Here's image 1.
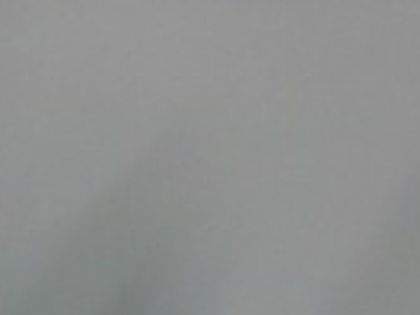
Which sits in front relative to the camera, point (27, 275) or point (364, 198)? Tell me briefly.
Point (27, 275) is in front.
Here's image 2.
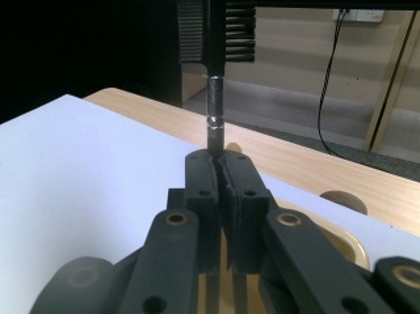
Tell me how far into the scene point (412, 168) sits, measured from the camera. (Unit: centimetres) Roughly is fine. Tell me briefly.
Roughly 131 cm from the viewpoint.
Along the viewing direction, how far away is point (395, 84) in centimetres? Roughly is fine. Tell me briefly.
Maybe 119 cm.
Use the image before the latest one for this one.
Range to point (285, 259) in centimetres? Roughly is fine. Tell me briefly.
Roughly 20 cm.
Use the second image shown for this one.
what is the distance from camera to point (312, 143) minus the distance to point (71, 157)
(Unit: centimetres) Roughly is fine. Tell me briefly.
Roughly 110 cm.
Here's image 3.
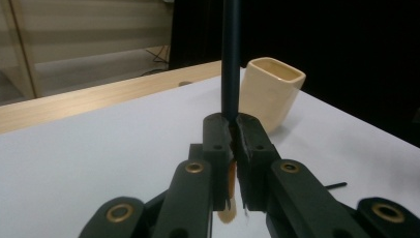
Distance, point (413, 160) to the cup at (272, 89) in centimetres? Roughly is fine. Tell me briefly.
It's about 35 cm.
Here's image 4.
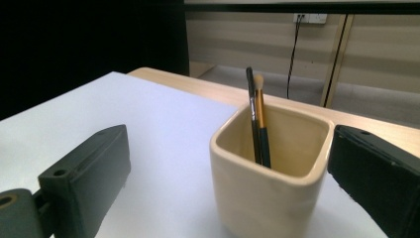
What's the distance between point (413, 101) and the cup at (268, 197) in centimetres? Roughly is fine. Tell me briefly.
Best guess: 167 cm.
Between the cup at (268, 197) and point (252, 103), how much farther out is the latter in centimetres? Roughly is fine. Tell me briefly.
Just about 6 cm.
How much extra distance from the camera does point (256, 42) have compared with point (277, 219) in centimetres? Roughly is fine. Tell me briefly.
Point (256, 42) is farther by 129 cm.
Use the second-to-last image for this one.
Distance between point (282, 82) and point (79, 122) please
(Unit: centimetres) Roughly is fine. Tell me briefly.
About 31 cm apart.
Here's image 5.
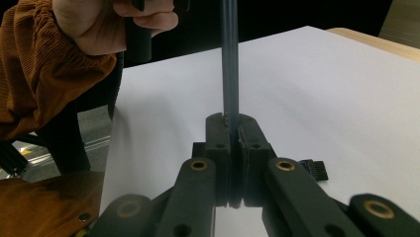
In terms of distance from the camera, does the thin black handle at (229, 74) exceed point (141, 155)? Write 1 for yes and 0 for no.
0
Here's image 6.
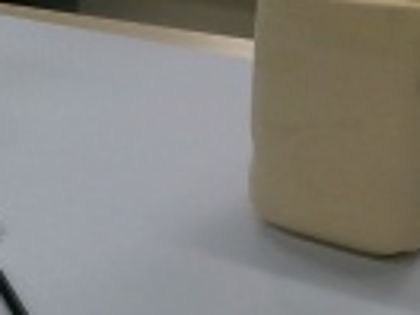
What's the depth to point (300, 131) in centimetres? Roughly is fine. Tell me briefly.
About 29 cm from the camera.
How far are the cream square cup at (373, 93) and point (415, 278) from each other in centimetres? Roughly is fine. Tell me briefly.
Somewhere around 8 cm.
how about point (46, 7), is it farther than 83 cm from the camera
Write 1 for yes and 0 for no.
1
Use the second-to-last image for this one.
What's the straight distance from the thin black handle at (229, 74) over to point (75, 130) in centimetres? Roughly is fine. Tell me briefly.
Somewhere around 47 cm.
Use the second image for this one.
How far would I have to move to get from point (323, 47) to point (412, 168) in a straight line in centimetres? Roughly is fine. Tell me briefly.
Straight line: 66 cm.
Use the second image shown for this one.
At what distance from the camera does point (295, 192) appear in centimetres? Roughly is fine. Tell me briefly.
31 cm.
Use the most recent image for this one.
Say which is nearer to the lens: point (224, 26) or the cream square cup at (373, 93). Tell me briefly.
The cream square cup at (373, 93), I think.
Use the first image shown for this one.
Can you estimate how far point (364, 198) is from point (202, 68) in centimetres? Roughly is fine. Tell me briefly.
approx 7 cm
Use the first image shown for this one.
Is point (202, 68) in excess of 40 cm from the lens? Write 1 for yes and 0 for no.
0
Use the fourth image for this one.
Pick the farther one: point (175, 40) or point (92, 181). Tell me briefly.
Point (175, 40), I'd say.
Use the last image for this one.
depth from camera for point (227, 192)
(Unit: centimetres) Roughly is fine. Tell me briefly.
Looks like 36 cm.
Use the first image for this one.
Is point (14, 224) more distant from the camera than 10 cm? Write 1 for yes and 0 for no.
1
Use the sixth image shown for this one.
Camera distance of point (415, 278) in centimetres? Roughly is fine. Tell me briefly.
Approximately 30 cm.
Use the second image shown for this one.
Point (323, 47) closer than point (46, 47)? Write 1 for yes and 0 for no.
0
